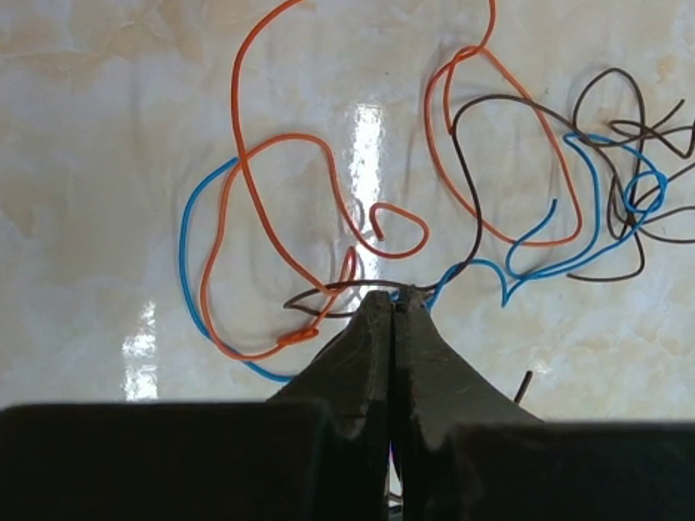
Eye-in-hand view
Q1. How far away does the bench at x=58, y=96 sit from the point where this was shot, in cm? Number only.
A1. 18.5

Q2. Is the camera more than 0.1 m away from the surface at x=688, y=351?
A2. Yes.

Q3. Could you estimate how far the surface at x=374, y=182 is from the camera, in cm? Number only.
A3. 23.0

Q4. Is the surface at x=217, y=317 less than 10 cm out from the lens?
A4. No.

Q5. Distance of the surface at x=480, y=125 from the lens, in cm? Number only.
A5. 24.1

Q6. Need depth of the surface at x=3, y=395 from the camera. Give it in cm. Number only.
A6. 20.2

